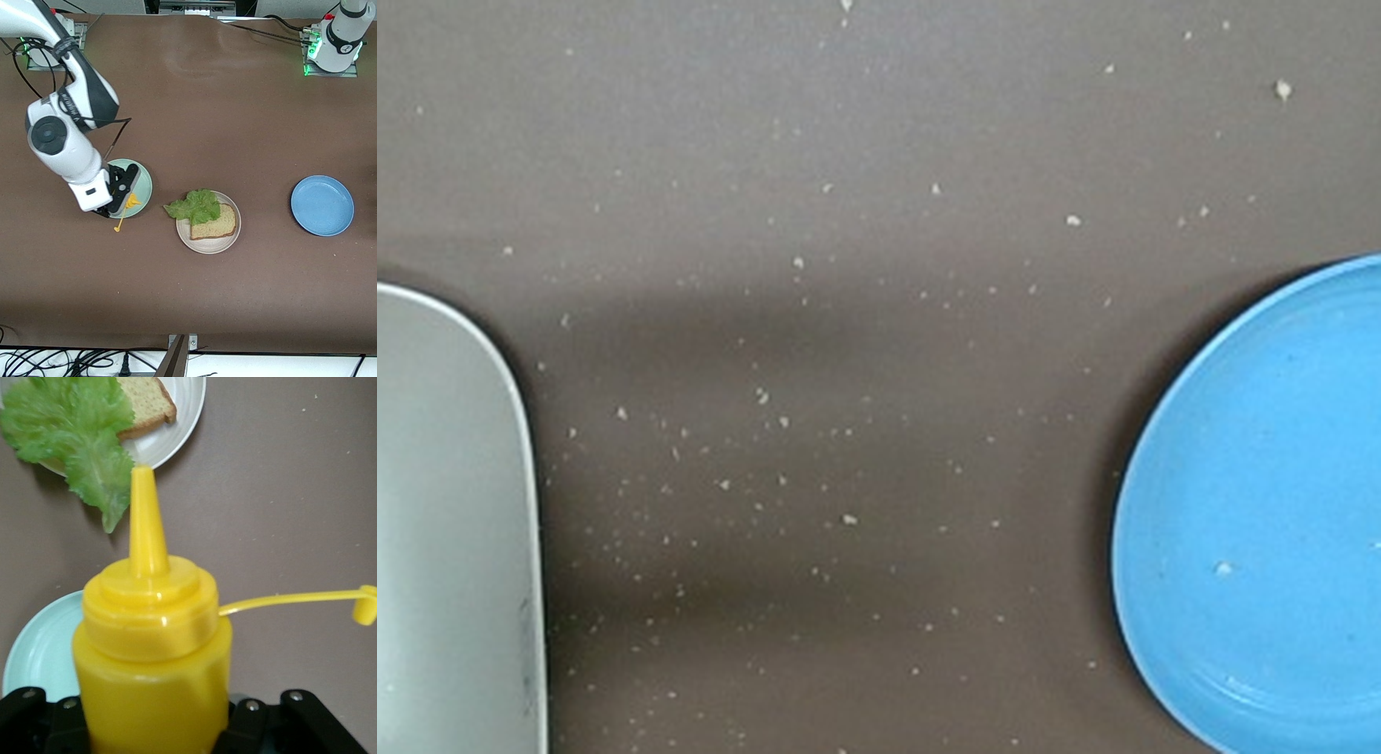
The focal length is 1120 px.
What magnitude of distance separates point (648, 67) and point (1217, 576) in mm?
266

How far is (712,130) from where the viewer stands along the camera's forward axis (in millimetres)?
363

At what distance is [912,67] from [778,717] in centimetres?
23.4

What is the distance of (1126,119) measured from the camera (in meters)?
0.381

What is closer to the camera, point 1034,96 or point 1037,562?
point 1034,96

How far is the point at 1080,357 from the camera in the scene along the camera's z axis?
0.394 m

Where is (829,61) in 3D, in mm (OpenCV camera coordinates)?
(-16, -99, 364)

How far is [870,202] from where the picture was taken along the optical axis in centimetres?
37.4

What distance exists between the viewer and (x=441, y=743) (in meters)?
0.248

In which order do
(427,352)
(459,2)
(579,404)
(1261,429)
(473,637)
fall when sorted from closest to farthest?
(473,637), (427,352), (459,2), (579,404), (1261,429)

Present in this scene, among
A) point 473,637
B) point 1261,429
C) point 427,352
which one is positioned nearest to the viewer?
point 473,637

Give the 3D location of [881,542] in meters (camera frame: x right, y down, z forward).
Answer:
(0.001, 0.060, 0.398)

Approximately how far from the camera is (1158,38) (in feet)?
1.238

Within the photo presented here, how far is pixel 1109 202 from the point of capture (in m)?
0.385

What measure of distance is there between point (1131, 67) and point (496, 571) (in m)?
0.256

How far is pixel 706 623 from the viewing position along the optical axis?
1.295 feet

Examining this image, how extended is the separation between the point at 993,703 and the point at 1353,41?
0.261 m

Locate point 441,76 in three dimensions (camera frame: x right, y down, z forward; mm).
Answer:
(-136, -93, 349)

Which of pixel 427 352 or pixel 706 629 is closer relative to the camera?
pixel 427 352

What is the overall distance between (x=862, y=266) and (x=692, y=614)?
0.450 feet

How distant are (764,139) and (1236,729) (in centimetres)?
27.3

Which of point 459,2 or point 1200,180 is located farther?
point 1200,180

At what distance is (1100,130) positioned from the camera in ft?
1.248
